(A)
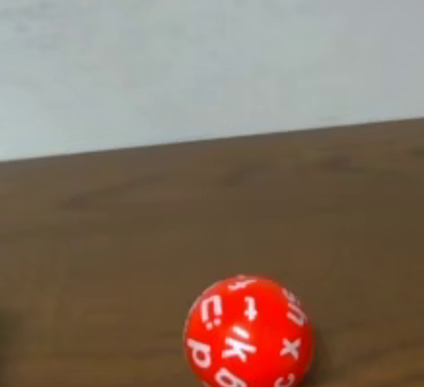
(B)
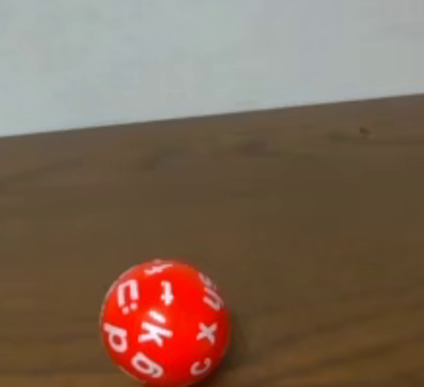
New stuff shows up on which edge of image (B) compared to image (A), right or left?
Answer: right
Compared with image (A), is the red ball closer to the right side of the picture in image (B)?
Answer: no
